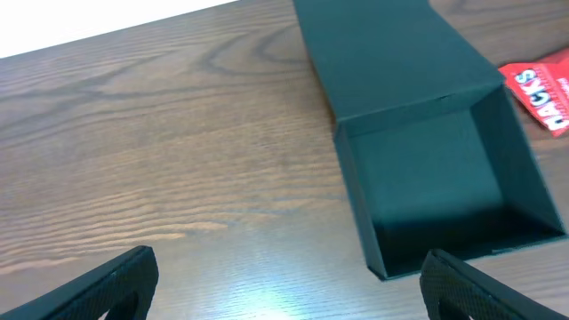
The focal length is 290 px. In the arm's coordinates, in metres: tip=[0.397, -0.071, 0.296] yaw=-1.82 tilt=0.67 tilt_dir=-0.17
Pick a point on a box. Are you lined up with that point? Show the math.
Box: pixel (447, 190)
Spot straight below the gripper: (299, 232)
Offset right in the picture ~ 0.199 m
Offset up in the picture ~ 0.056 m
Picture right, in the arm's axes = (cos(yaw), sin(yaw)) = (cos(-1.82), sin(-1.82)) = (-0.247, -0.969)
Picture up, in the arm's axes = (-sin(yaw), cos(yaw)) = (0.969, -0.247)
Move = offset right * picture right + offset up * picture up = 0.199 * (-0.247, -0.969) + 0.056 * (0.969, -0.247) = (0.005, -0.207) m
Goal = tip + move = (0.397, -0.071) + (0.005, -0.207) = (0.402, -0.278) m
Length of the move = sqrt(0.005**2 + (-0.207)**2) = 0.207 m
Lined up (within 0.02 m)? 0.207 >= 0.02, so no
